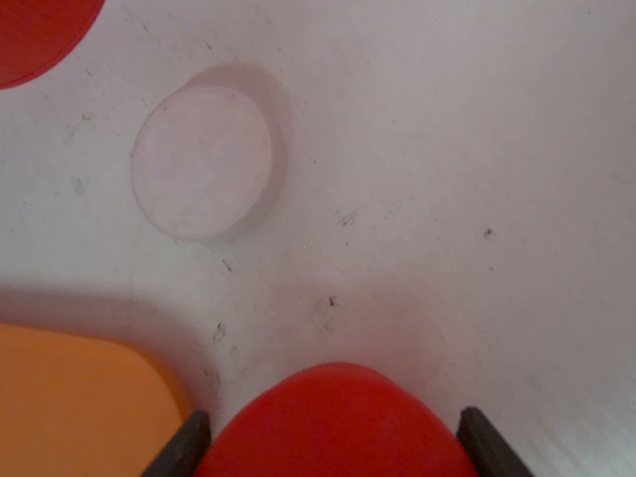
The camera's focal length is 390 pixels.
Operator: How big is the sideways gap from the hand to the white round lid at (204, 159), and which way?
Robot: 4.9 cm left
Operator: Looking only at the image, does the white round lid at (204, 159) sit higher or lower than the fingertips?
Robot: higher
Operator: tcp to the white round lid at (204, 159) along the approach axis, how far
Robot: 6.7 cm
